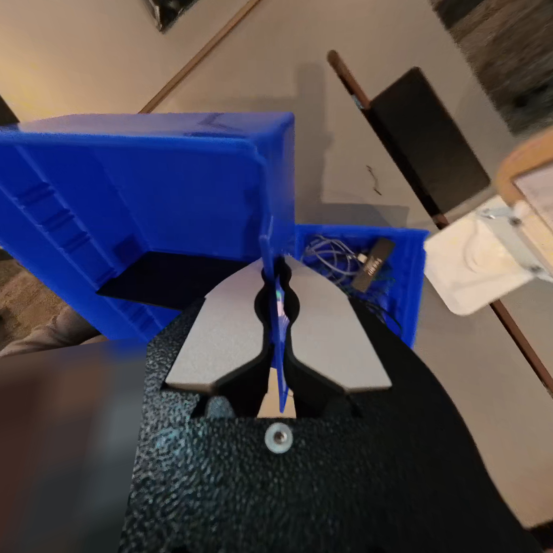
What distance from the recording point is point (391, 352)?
0.240ft

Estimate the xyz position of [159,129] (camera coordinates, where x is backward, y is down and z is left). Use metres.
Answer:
(-0.110, -0.070, 0.055)

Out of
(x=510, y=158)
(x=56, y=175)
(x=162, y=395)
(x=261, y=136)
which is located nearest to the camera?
(x=162, y=395)

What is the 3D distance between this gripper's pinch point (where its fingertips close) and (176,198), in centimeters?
13.7

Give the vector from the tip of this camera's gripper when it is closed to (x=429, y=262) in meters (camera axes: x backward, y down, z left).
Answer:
(-0.312, -0.018, -0.301)

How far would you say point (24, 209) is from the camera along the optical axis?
0.17 metres

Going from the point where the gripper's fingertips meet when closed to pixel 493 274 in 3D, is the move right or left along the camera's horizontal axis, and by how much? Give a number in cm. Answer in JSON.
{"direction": "right", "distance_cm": 41.5}

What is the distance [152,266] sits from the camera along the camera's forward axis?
24.5 centimetres

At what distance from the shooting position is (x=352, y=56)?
423 mm

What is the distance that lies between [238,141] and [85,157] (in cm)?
18.8

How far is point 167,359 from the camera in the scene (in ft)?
0.23

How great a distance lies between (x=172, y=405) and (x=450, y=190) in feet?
1.81

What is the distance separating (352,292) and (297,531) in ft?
1.54

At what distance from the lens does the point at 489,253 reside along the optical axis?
1.425 ft

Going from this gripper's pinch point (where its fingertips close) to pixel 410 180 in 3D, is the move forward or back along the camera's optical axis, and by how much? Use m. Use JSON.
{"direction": "forward", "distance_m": 0.312}

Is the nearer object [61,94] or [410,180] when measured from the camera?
[410,180]

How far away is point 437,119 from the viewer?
0.42m

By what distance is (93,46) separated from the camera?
0.47 meters

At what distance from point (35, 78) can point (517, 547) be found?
862 millimetres

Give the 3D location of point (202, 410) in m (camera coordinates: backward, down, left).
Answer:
(-0.059, 0.034, 0.019)

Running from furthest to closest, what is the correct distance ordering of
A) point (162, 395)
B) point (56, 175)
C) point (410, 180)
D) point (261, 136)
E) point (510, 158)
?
1. point (410, 180)
2. point (510, 158)
3. point (56, 175)
4. point (261, 136)
5. point (162, 395)

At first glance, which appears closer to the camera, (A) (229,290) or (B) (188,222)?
(A) (229,290)

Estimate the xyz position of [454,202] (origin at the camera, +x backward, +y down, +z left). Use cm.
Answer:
(-43.7, -14.0, -33.6)

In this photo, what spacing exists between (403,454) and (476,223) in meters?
0.54

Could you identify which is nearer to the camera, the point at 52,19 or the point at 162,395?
the point at 162,395

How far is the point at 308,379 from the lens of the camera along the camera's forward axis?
0.07 meters

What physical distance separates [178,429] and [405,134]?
54.9 cm
